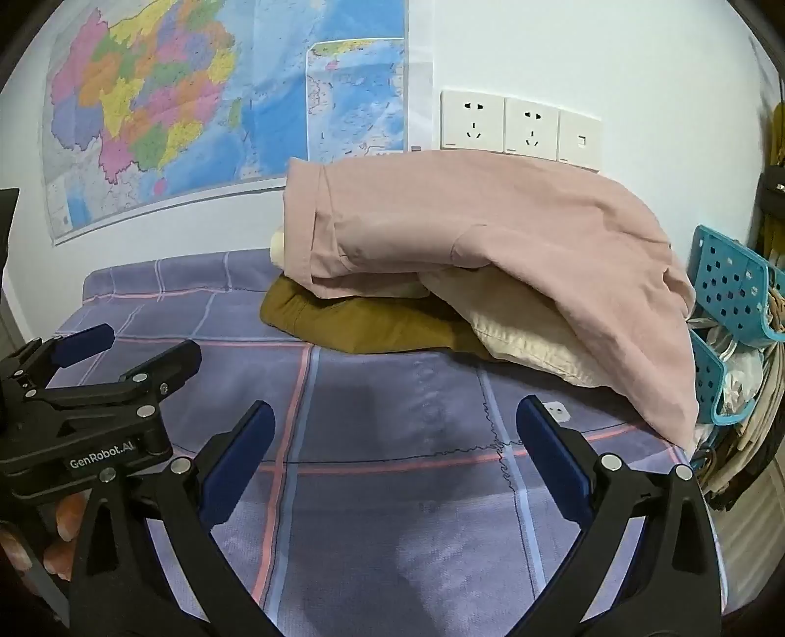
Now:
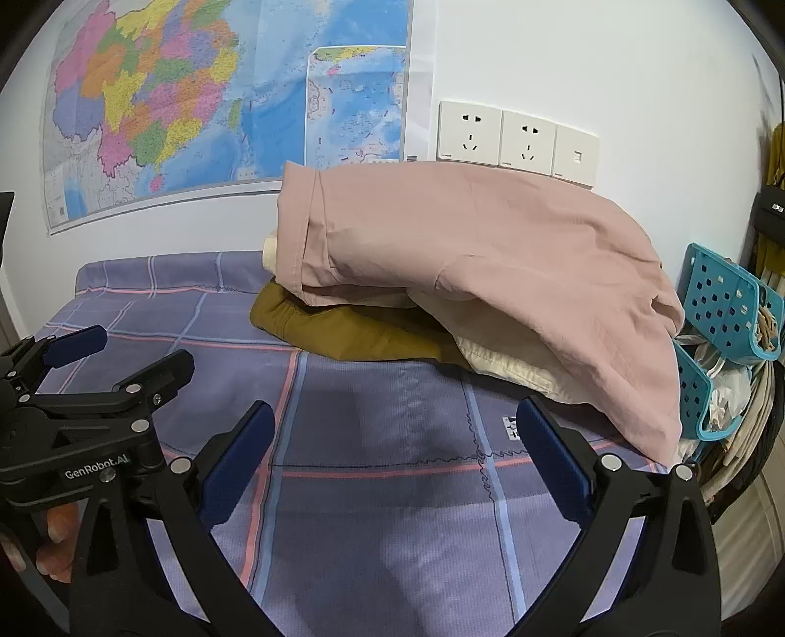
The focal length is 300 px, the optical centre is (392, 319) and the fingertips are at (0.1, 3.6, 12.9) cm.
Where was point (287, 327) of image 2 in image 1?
[298, 323]
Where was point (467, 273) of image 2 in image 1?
[483, 240]
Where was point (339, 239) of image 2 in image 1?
[348, 226]
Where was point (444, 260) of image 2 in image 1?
[459, 229]
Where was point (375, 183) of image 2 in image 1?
[381, 173]
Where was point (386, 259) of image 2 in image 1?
[398, 235]
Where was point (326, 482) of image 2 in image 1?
[343, 478]
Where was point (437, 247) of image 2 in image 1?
[449, 220]
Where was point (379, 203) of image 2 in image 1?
[387, 191]
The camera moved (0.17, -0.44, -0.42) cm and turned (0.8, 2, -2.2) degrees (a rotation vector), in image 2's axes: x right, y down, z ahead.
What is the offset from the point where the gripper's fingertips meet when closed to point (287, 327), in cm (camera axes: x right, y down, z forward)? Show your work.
In image 1: (298, 323)
Lens distortion: small
With the camera's turn undone = (298, 323) rotated by (-0.8, -2, 2.2) degrees = (286, 323)
Disparity in y = 323 - 327 = -4 px, too small to triangulate
Estimated depth ~ 29.4 cm
Right of the camera ~ -10.8 cm
Down from the camera ~ 0.8 cm
Offset = (right, down, depth) - fingertips = (-10.8, 0.8, 29.4) - (0.1, 3.6, 12.9) = (-10.9, -2.8, 16.5) cm
Would closing now pinch that exact spot? no
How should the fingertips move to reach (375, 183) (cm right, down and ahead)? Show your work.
In image 1: (381, 173)
Lens distortion: small
With the camera's turn undone = (381, 173) rotated by (-0.8, -2, 2.2) degrees = (376, 177)
Disparity in y = 177 - 183 = -6 px, too small to triangulate
Estimated depth ~ 28.3 cm
Right of the camera ~ -1.8 cm
Down from the camera ~ -13.9 cm
Offset = (right, down, depth) - fingertips = (-1.8, -13.9, 28.3) - (0.1, 3.6, 12.9) = (-1.9, -17.5, 15.4) cm
Would closing now pinch that exact spot? no
